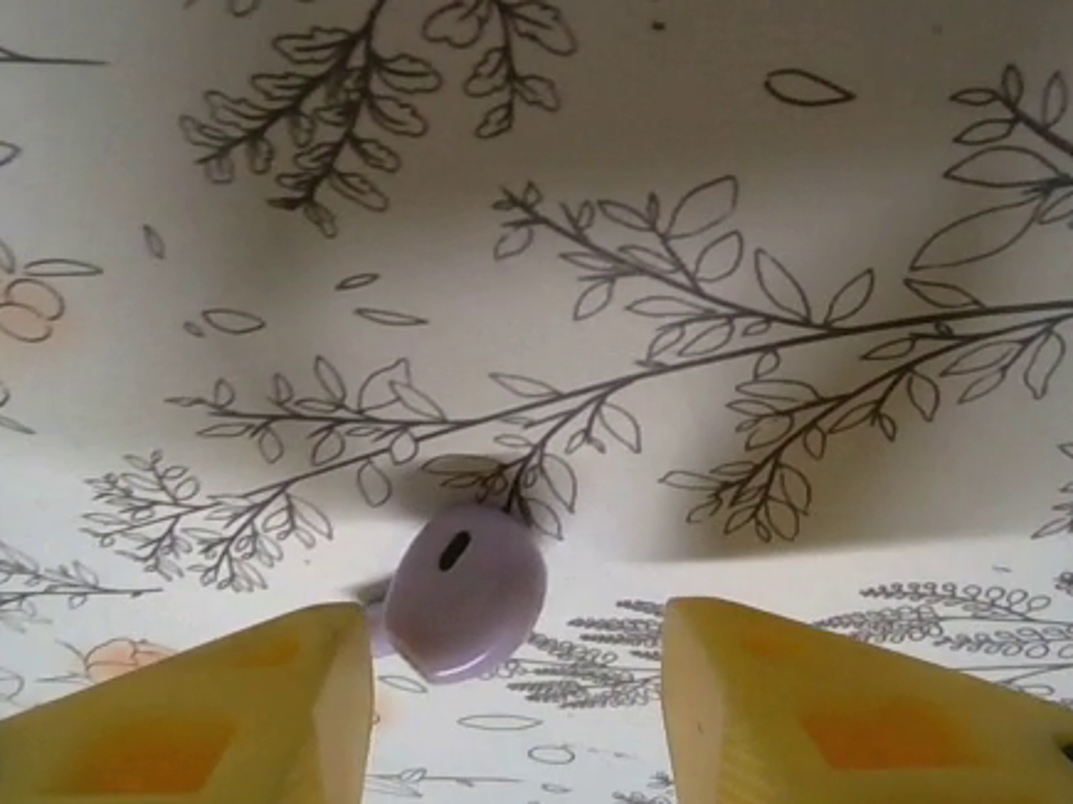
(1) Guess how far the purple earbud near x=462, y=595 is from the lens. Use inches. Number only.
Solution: 3.5
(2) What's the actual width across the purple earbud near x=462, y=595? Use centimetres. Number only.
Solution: 1.7
